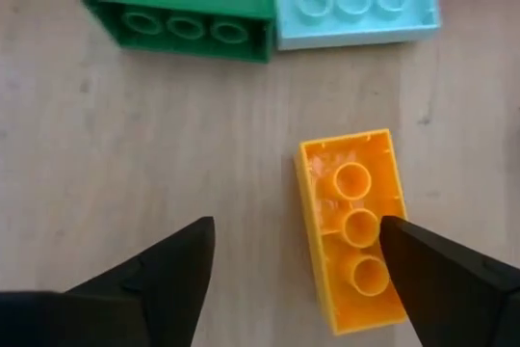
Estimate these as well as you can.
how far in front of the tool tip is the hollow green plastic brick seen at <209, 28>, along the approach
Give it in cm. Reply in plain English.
Measured along the approach axis, the fingertips are short of the hollow green plastic brick seen at <209, 28> by 3.3 centimetres.
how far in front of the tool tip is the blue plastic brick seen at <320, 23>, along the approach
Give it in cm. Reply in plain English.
Measured along the approach axis, the fingertips are short of the blue plastic brick seen at <320, 23> by 3.9 centimetres.
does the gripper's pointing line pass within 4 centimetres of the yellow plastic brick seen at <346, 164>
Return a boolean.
True
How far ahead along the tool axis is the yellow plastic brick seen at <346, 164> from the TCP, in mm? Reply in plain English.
The remaining forward travel before the fingers are even with the yellow plastic brick seen at <346, 164> is 7 millimetres.
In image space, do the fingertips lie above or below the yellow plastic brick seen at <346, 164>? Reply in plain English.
In the image, the fingertips are below the yellow plastic brick seen at <346, 164>.
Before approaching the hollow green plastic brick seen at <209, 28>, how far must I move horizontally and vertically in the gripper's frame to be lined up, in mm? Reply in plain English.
Aligning the claw with the hollow green plastic brick seen at <209, 28> in the gripper frame takes 32 millimetres to the left and 66 millimetres up.
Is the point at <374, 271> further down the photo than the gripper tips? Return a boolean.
True.
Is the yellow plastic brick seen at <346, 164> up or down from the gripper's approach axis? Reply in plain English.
In the gripper's frame, the vertical direction toward the yellow plastic brick seen at <346, 164> is up.
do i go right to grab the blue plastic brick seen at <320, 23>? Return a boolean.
True
